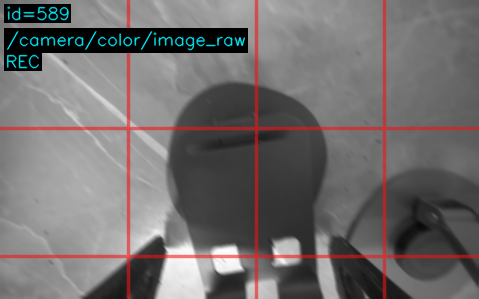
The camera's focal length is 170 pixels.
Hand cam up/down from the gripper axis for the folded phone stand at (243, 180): Up
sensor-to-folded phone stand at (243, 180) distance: 7 centimeters
